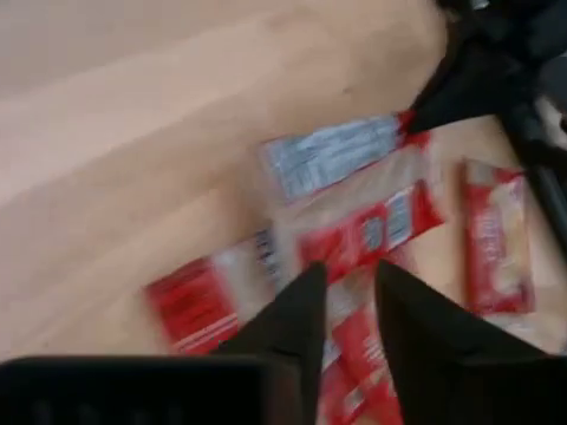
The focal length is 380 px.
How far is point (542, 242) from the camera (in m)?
0.462
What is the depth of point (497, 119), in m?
0.442
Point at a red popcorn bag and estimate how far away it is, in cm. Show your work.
Location: (500, 287)
Opposite edges: (494, 168), (501, 313)
Size in pixels = sqrt((501 - 494)**2 + (313 - 168)**2) = 145 px
Real size ~ 15.2 cm
Depth = focal length * real size / size in pixels = 380 * 15.2 / 145 = 39.8 cm
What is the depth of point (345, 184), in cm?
26.7
